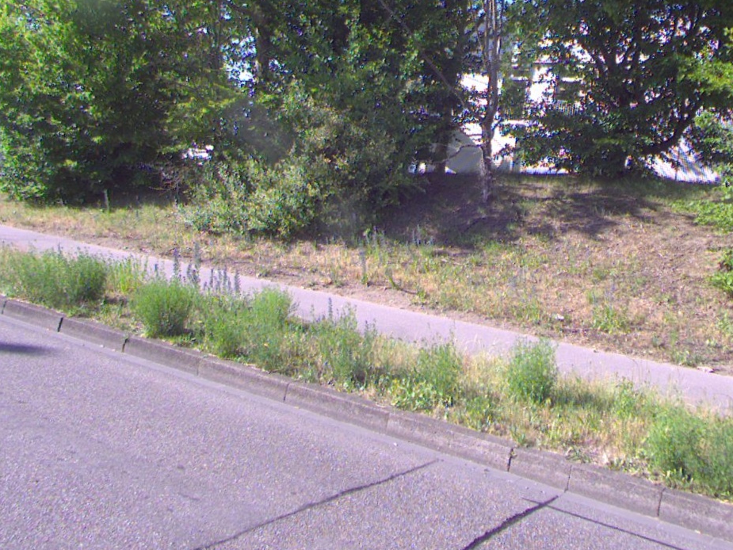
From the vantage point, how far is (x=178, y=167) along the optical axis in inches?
726

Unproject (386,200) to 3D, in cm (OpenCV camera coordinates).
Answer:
(38, -132, 1442)

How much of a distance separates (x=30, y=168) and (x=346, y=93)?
7.31m

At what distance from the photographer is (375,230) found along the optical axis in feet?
42.7

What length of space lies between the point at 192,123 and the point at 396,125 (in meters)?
4.15

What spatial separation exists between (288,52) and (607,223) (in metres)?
7.76

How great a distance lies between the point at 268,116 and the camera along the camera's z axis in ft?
47.6

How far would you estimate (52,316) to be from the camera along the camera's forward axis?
8283 millimetres

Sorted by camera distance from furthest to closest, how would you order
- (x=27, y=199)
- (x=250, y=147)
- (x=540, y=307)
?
(x=27, y=199), (x=250, y=147), (x=540, y=307)

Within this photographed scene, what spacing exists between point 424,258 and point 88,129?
910cm

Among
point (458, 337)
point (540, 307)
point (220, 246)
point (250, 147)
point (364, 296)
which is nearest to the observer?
point (458, 337)

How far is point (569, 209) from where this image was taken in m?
13.5

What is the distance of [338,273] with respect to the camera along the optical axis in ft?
39.7

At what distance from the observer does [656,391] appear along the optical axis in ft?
22.5

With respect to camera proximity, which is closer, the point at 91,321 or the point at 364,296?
the point at 91,321

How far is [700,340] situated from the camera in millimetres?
9163

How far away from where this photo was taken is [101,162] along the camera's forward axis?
1792 cm

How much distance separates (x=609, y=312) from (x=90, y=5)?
1271 cm

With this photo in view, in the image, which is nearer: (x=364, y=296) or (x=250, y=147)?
(x=364, y=296)

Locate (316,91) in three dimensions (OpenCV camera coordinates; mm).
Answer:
(-937, -3402, 14990)

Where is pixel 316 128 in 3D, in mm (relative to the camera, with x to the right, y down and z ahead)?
(-913, -2648, 14658)

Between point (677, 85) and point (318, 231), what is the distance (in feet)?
22.6

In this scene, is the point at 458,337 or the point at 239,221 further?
the point at 239,221
